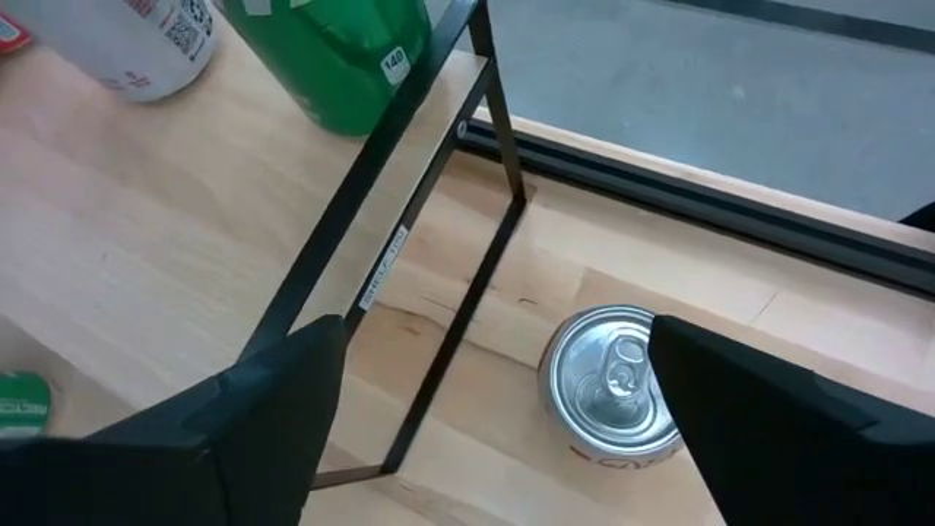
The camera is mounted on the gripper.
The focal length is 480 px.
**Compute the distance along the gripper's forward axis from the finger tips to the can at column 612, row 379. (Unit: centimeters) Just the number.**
5.4

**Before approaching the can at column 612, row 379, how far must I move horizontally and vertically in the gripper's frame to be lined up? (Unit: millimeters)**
right 45, down 49

